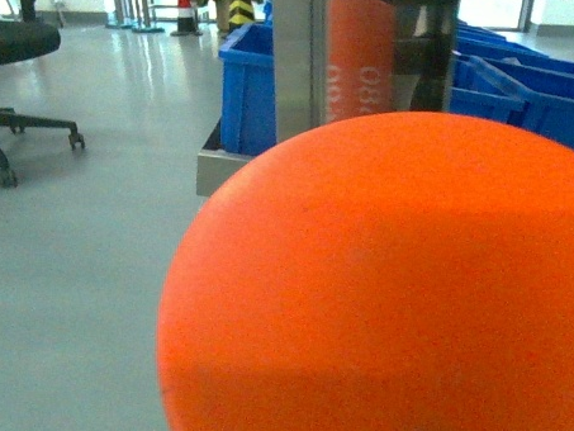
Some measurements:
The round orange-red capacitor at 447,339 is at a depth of 5.7 centimeters.
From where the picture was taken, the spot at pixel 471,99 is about 79.9 centimeters away.
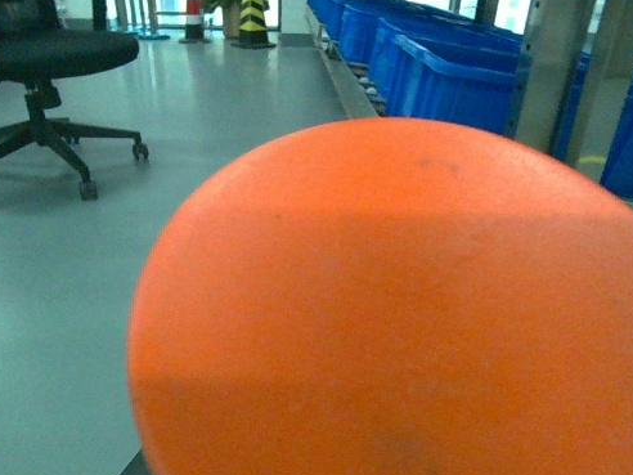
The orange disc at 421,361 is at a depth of 6.1 centimeters.
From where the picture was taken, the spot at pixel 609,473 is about 5.6 centimeters away.
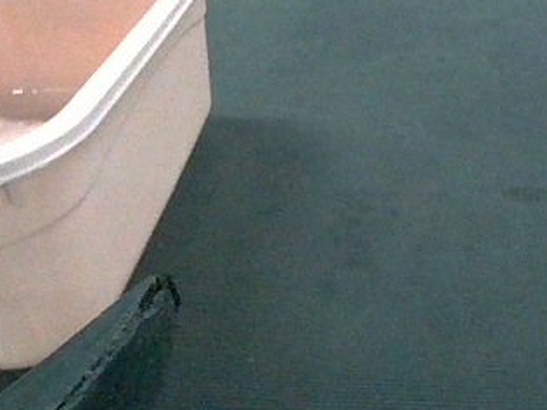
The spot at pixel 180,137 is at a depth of 49.1 centimeters.
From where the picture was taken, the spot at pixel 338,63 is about 66.2 centimeters away.
